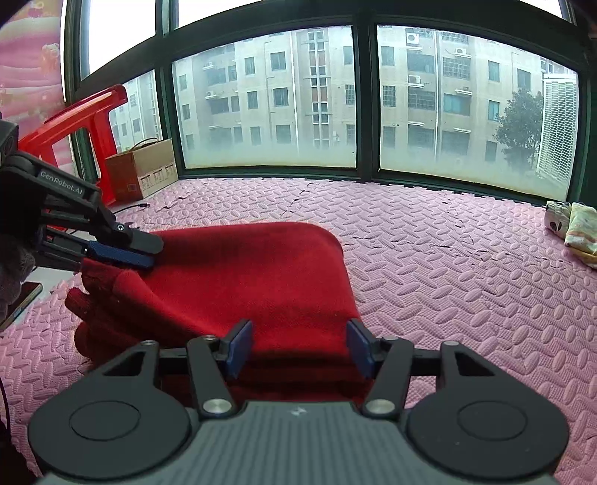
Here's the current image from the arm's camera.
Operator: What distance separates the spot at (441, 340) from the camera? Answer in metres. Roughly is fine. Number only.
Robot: 0.21
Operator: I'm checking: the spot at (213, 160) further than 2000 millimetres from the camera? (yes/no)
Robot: no
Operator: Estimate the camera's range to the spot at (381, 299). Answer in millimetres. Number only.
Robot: 265
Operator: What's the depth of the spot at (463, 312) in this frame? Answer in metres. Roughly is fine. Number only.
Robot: 0.23
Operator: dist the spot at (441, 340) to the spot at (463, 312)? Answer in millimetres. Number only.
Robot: 48
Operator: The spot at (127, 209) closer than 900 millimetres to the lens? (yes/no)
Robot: yes
